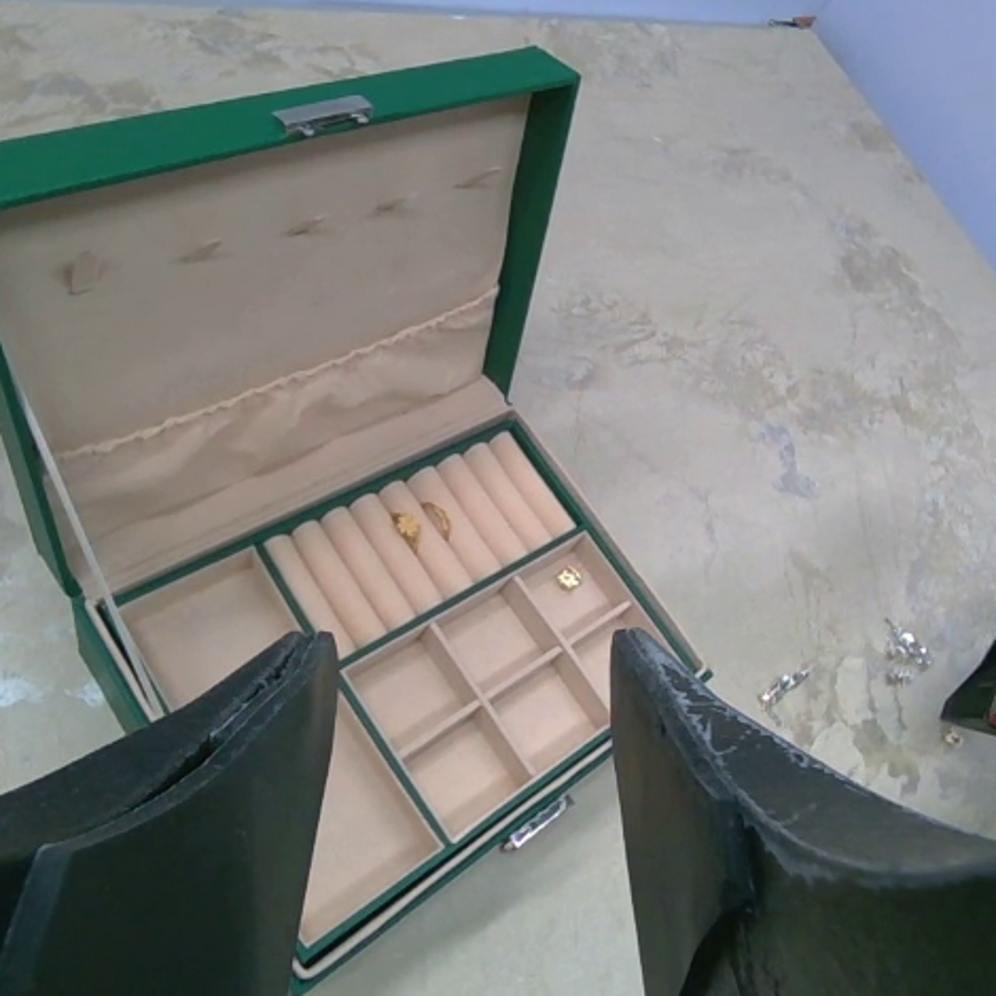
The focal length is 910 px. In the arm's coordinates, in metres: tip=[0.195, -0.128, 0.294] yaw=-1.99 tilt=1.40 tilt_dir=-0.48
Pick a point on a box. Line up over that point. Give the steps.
Box: pixel (244, 265)
Where the gripper would land: (277, 898)
Gap right in the picture ~ -0.054 m
Gap up in the picture ~ 0.181 m
Picture right, in the arm's axes = (cos(yaw), sin(yaw)) = (cos(-1.99), sin(-1.99)) = (-0.407, -0.913)
Picture up, in the arm's axes = (-sin(yaw), cos(yaw)) = (0.913, -0.407)
Move = gap right * picture right + gap up * picture up = -0.054 * (-0.407, -0.913) + 0.181 * (0.913, -0.407) = (0.187, -0.024) m
Target = tip + move = (0.195, -0.128) + (0.187, -0.024) = (0.382, -0.152) m
Length of the move = sqrt(0.187**2 + (-0.024)**2) = 0.189 m
Lined up before moving (within 0.02 m)? 0.189 >= 0.02, so no
